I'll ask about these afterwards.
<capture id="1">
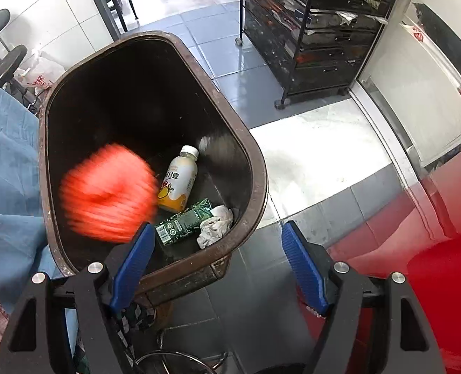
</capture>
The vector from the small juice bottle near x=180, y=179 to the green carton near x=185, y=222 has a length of 8.7 cm.
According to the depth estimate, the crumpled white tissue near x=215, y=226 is 40.6 cm from the camera.
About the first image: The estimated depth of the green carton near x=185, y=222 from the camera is 40.3 cm.
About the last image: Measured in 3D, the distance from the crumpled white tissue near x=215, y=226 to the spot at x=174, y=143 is 21.8 cm.
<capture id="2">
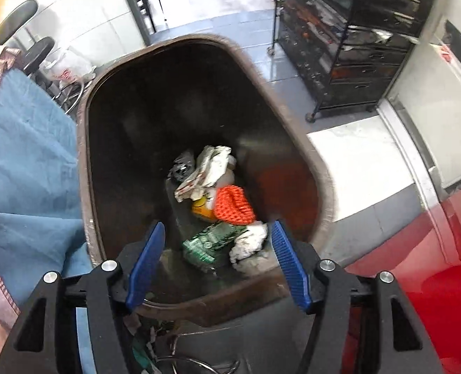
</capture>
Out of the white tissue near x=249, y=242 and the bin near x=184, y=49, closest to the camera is the bin.
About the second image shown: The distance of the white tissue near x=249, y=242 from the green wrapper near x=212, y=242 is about 7.0 cm.
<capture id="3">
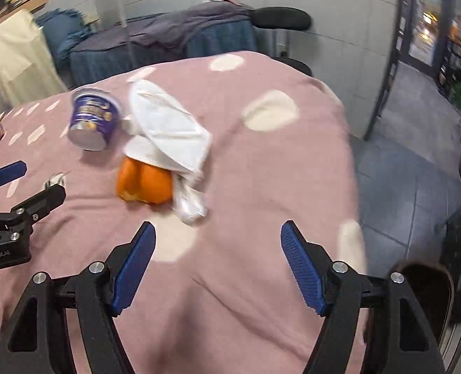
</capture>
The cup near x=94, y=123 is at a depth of 23.0 cm.
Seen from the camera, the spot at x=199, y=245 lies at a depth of 19.0 cm.
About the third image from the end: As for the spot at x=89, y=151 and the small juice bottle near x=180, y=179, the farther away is the small juice bottle near x=180, y=179.
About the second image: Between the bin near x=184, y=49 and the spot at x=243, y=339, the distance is 74.9 cm.
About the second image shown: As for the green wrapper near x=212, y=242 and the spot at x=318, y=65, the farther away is the spot at x=318, y=65.
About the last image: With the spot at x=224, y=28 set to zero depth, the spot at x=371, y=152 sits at 36.9 cm.
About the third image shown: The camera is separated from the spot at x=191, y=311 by 13.5 cm.
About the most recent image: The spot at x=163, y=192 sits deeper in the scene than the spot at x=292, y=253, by 12.0 cm.
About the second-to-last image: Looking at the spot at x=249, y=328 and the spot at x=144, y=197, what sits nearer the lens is the spot at x=144, y=197.
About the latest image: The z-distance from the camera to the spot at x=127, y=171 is 22.5 cm.
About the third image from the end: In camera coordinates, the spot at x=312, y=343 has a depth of 55.1 cm.
